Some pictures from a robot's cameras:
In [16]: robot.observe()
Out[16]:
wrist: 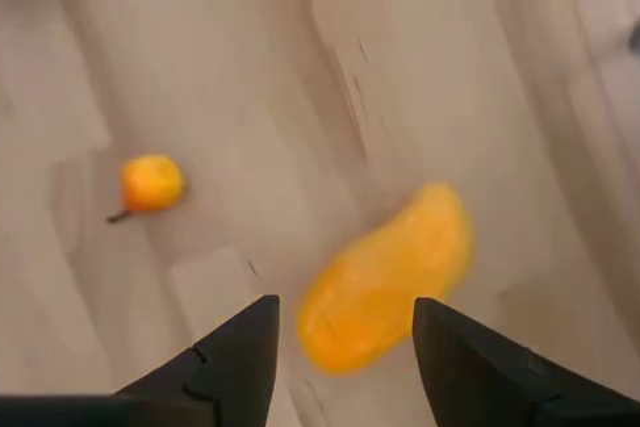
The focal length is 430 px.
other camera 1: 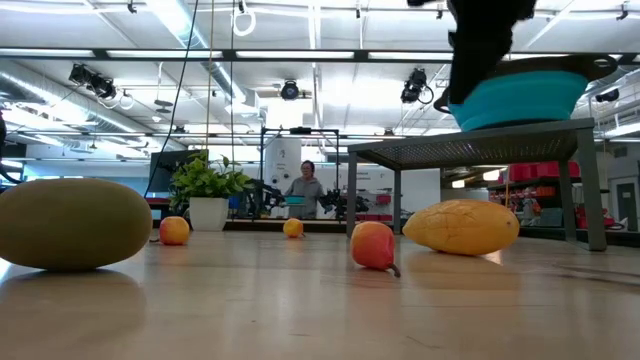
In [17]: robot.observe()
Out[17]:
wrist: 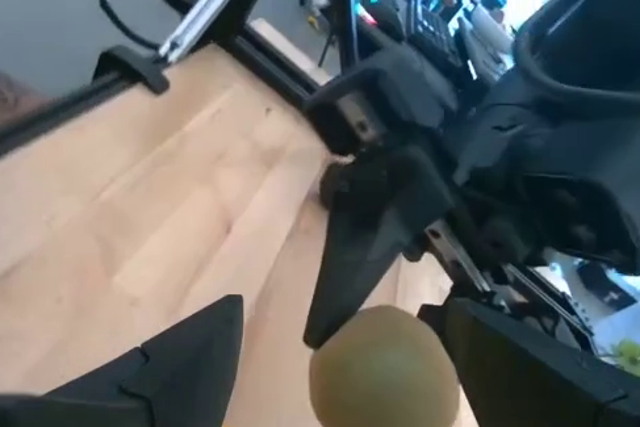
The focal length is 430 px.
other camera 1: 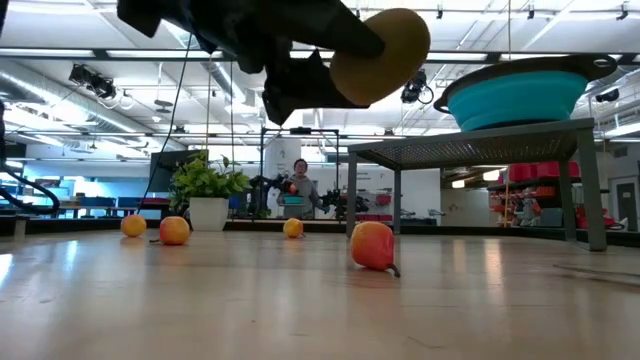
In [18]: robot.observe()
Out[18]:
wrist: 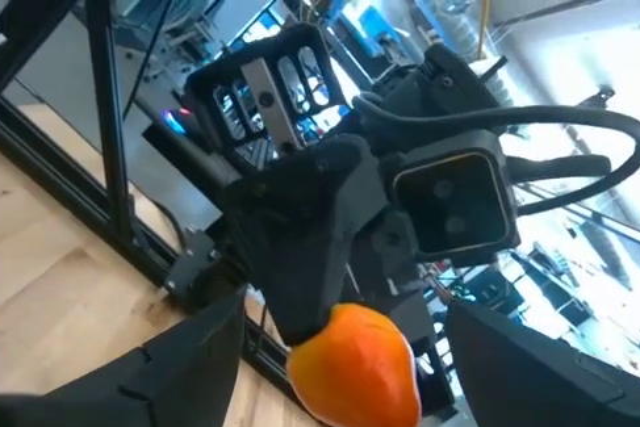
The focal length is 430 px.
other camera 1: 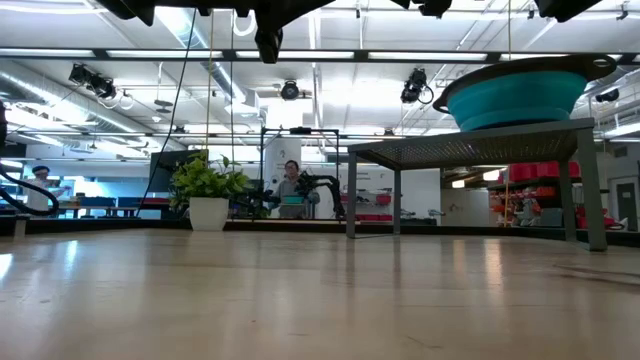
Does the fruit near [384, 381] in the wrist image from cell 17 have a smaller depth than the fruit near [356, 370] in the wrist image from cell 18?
Nope
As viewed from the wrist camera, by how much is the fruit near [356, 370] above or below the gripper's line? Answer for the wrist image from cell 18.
0.008 m down
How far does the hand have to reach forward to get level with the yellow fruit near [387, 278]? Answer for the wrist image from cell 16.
0.102 m
